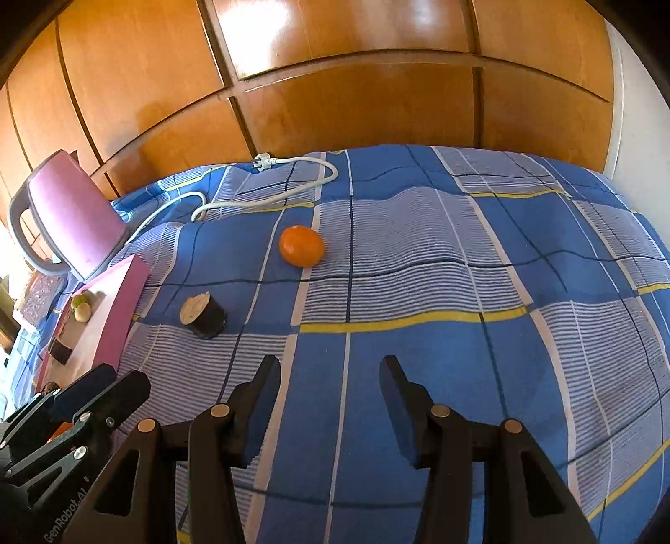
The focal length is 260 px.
Starting from the centre of the picture, which direction leads away from the blue cloth at (515, 284), left or right?
=> left
To reach the blue cloth at (515, 284) from the image centre, should the gripper move towards or away from the image's left edge?
=> away from
